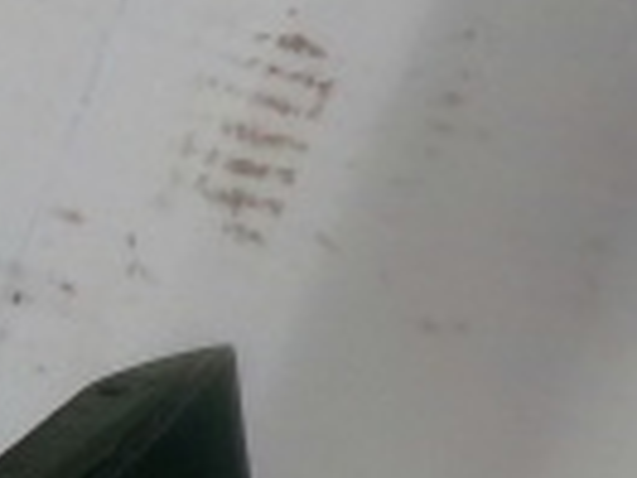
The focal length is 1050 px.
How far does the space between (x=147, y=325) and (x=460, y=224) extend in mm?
108

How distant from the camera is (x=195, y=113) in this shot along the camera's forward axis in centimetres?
37.7

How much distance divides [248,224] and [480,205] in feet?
0.252

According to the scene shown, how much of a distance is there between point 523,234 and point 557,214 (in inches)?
0.51

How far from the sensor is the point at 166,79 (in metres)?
0.382

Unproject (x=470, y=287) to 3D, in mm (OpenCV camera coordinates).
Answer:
(50, 16, 344)

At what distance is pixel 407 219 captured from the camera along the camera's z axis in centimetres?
35.3

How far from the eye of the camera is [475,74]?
356 millimetres

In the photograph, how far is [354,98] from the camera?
364mm

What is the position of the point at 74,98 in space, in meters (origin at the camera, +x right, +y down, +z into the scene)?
(-0.077, -0.046, 0.388)

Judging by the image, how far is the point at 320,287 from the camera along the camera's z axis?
0.357m

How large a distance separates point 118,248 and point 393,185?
0.306 feet

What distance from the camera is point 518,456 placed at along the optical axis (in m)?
0.332

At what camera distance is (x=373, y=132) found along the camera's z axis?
36.1 cm

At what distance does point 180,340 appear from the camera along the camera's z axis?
0.366m

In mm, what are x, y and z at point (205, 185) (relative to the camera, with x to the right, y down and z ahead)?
(-35, -17, 372)
